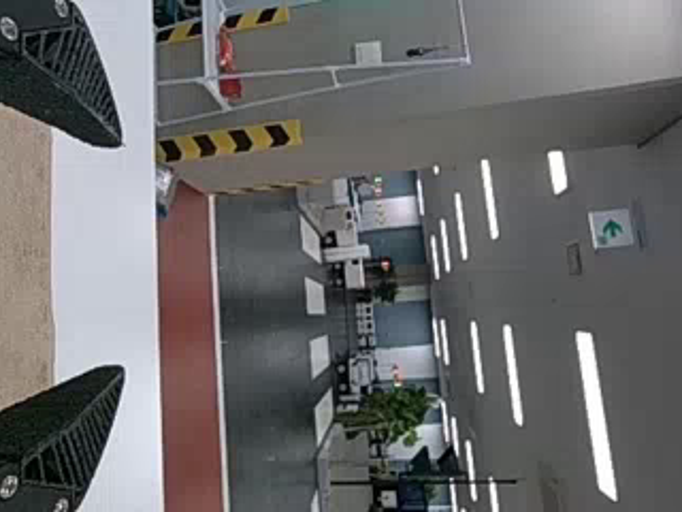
3D dist the spot at (521, 184) to the spot at (273, 97): 3.7 m
line length the spot at (576, 464) to the spot at (574, 350): 1.1 m
the spot at (273, 97) camera distance: 2.3 m
farther from camera (the spot at (190, 323) vs the spot at (576, 464)): the spot at (576, 464)
